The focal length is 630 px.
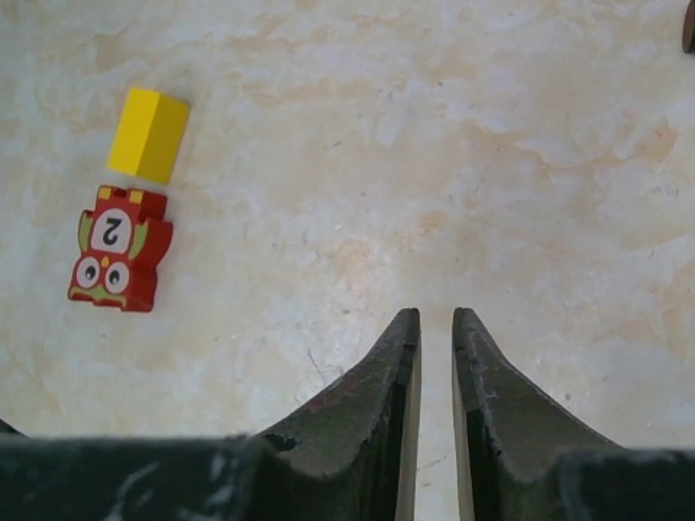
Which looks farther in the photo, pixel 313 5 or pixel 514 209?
pixel 313 5

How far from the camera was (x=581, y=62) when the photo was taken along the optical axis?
28.0cm

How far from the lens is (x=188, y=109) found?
395mm

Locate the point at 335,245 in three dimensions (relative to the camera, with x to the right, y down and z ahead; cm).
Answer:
(-0.5, -0.8, 33.4)

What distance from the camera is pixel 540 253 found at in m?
0.279

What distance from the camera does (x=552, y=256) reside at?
277 mm

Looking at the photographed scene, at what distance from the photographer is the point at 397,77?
32.8 cm

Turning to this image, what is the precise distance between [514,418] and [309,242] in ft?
0.870

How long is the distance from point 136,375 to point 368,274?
0.516 ft

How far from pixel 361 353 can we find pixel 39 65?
0.321m

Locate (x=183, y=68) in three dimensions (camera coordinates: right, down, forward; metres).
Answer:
(-0.099, -0.119, 0.402)

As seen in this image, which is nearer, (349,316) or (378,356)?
(378,356)

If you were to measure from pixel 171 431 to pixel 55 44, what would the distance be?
0.923 ft

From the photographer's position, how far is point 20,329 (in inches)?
17.32

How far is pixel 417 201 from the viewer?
1.028ft

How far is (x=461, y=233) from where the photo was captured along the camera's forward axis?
30.0 cm

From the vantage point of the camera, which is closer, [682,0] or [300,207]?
[682,0]

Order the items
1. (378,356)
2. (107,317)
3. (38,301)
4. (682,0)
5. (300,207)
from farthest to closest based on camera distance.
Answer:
1. (38,301)
2. (107,317)
3. (300,207)
4. (682,0)
5. (378,356)

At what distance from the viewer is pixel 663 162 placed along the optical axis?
25.7 centimetres

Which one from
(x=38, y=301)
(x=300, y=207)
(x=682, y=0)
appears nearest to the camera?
(x=682, y=0)

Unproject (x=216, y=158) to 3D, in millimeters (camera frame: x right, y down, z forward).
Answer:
(-74, -60, 380)

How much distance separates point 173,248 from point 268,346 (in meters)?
0.089

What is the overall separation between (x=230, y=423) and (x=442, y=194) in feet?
0.545
